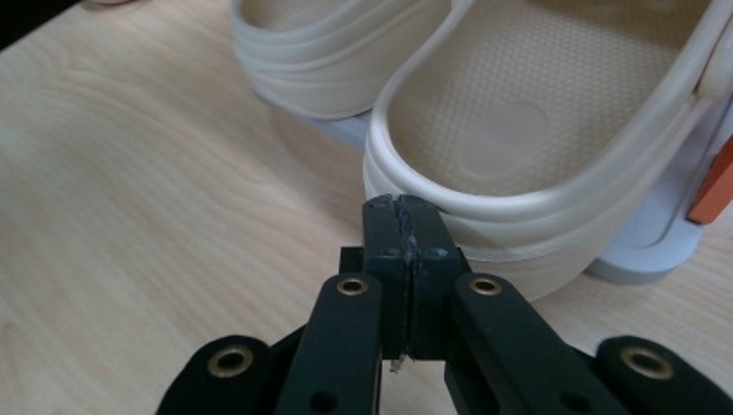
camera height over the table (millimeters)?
approximately 150 millimeters

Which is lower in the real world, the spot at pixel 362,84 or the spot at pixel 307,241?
the spot at pixel 307,241

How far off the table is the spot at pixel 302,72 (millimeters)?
approximately 45 millimeters

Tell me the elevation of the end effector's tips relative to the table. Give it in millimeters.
approximately 51 millimeters

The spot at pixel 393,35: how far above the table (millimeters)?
approximately 43 millimeters

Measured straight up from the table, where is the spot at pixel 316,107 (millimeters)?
approximately 25 millimeters

